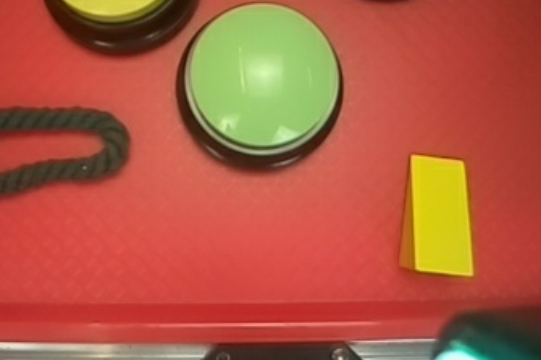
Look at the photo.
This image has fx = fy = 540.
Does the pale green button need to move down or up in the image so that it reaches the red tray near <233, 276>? down
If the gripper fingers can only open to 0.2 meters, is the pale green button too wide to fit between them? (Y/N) N
